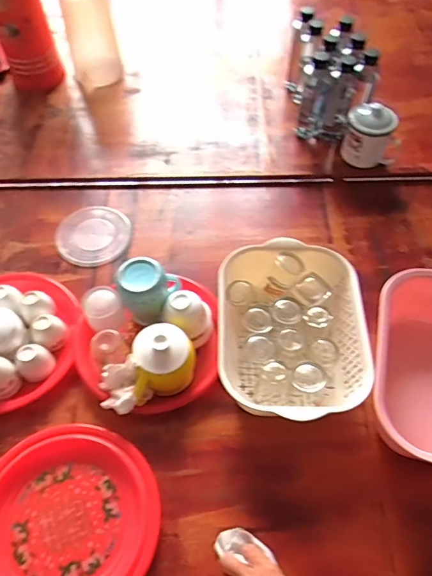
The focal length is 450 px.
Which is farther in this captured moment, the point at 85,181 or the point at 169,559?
the point at 85,181

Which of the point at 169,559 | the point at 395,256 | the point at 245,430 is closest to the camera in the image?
the point at 169,559

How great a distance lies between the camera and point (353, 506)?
2.086 ft

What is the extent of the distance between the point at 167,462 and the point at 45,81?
3.069ft

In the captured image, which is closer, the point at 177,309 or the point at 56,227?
the point at 177,309

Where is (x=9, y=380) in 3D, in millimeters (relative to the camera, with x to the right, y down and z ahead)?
(-325, 146, 698)

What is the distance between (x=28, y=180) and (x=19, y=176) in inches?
0.77

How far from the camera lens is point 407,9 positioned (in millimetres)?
1398

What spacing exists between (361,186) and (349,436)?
54.7 centimetres

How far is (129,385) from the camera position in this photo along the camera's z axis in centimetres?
68.0

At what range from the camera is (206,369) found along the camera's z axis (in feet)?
2.42

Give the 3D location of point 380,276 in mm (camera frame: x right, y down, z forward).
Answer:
(309, -21, 848)

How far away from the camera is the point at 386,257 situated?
877 mm

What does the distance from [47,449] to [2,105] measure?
84.9 cm

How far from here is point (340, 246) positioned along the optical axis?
0.90 metres

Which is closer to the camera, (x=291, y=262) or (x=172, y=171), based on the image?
(x=291, y=262)

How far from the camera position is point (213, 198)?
952 mm

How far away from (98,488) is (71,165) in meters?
0.66

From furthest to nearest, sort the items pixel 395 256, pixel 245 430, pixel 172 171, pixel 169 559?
pixel 172 171 > pixel 395 256 > pixel 245 430 > pixel 169 559

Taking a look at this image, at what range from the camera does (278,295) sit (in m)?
0.76

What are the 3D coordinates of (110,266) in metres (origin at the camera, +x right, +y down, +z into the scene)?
(-0.197, -0.039, 0.842)

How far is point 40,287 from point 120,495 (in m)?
0.39

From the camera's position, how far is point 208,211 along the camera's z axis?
0.93 metres
